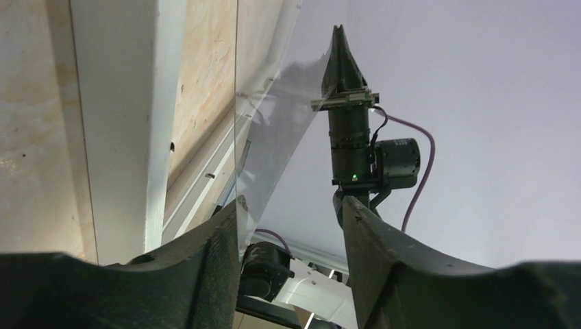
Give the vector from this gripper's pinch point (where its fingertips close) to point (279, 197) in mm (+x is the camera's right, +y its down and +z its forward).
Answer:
(-43, 72, 664)

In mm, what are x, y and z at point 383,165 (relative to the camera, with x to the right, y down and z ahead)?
(125, 2, 422)

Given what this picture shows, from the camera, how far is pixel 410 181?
17.03 inches

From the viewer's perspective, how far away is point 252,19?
30.1cm

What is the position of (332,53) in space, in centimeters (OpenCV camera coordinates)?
(4.6, -13.7, 36.5)

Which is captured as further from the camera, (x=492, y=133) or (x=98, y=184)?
(x=492, y=133)

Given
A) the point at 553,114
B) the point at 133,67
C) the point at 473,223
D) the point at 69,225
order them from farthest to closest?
the point at 473,223, the point at 553,114, the point at 69,225, the point at 133,67

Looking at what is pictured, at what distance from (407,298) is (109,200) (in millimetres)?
123

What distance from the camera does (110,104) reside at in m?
0.099

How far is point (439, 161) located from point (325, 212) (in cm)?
31.8

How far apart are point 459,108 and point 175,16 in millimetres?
645

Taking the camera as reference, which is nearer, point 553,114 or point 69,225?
point 69,225

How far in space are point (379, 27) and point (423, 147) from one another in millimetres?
281

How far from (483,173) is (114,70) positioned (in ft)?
2.534

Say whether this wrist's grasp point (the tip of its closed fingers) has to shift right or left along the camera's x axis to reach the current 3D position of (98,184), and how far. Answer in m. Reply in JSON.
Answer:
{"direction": "left", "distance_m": 0.082}

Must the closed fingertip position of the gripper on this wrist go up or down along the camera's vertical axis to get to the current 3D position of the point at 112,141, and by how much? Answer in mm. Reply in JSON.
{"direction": "up", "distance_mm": 28}

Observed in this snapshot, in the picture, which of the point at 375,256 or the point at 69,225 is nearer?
the point at 375,256

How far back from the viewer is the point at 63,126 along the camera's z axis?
0.097 metres

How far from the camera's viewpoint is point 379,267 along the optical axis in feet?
0.258

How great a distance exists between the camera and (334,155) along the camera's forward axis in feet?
1.396

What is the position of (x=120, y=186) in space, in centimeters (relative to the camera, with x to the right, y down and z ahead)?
(-7.2, 0.9, 12.1)

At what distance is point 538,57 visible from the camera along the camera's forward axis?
537 millimetres

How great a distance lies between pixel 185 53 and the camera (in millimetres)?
171

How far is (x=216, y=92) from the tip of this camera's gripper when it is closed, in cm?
16.5

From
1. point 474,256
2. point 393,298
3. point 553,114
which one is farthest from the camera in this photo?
point 474,256

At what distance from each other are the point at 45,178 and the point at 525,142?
786 millimetres

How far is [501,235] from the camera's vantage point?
0.782m
